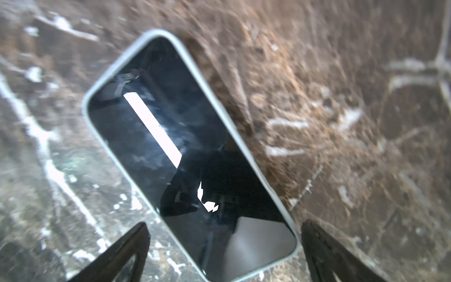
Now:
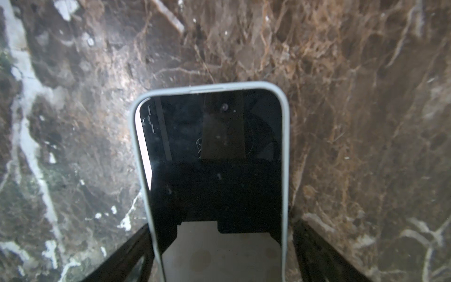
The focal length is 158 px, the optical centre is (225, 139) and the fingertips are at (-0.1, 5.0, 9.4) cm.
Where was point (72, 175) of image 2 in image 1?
[89, 183]
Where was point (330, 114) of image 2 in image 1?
[234, 20]
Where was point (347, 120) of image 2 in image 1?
[253, 14]
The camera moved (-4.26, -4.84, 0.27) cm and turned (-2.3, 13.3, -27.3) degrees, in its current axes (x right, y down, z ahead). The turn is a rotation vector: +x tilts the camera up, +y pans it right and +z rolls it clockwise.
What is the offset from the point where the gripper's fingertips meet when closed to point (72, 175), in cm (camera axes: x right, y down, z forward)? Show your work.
Same point in image 1: (89, 183)
Lens distortion: small
Corrected for the turn = (89, 183) rotated by (2.3, -13.3, 27.3) degrees = (3, 91)
Parallax in y = 91 - 175 = -84 px
Pixels from centre = 91 - 139 = -48 px
Depth = (focal length × move down - pixels from centre × move ahead) / parallax = (158 × (-4.84) - (-48) × 0.27) / (-84) = (-764.72 - (-12.96)) / (-84) = -751.76 / (-84) = 8.9 cm
Right of the camera = (x - centre x) × depth / focal length = (72 - 225) × 8.9 / 158 = -8.6 cm
Down from the camera = (y - centre y) × depth / focal length = (175 - 139) × 8.9 / 158 = 2.0 cm
From the fingertips = (right, down, depth) - fingertips = (-8.6, 2.0, 8.9) - (-0.1, 5.0, 9.4) = (-8.5, -3.0, -0.5) cm
Between the fingers? no
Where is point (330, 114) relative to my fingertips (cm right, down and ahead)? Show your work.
Same point in image 1: (234, 20)
Lens distortion: small
Corrected for the turn = (234, 20) rotated by (2.3, -13.3, 27.3) degrees = (254, 23)
Parallax in y = 23 - 114 = -91 px
Pixels from centre = 23 - 139 = -116 px
Depth = (focal length × move down - pixels from centre × move ahead) / parallax = (158 × (-4.84) - (-116) × 0.27) / (-91) = (-764.72 - (-31.32)) / (-91) = -733.4 / (-91) = 8.1 cm
Right of the camera = (x - centre x) × depth / focal length = (330 - 225) × 8.1 / 158 = 5.4 cm
Down from the camera = (y - centre y) × depth / focal length = (114 - 139) × 8.1 / 158 = -1.3 cm
From the fingertips = (right, down, depth) - fingertips = (5.4, -1.3, 8.1) - (-0.1, 5.0, 9.4) = (5.5, -6.3, -1.3) cm
Between the fingers? no
